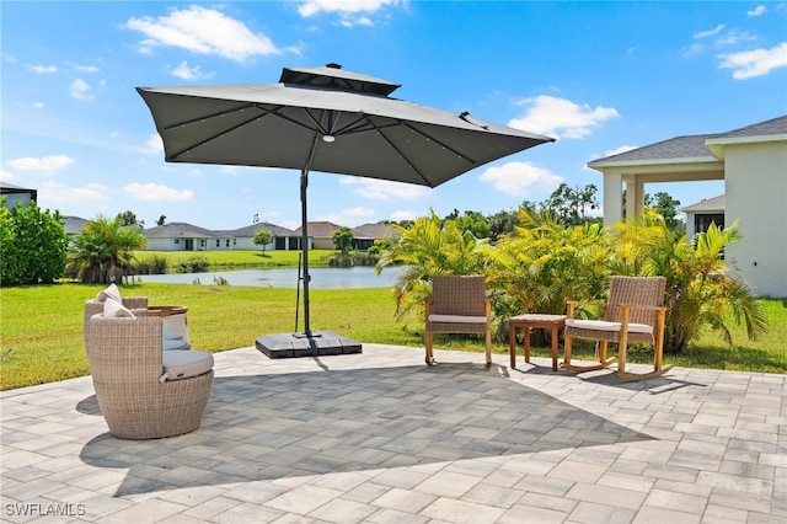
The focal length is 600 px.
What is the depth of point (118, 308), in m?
3.75
